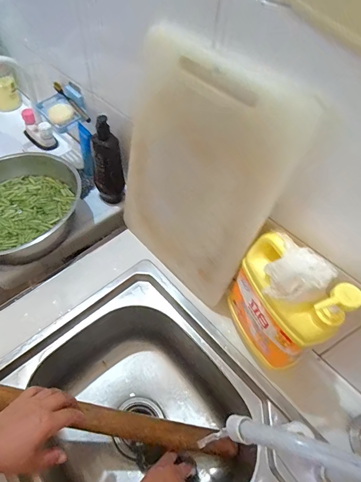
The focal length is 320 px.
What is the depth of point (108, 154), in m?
0.686
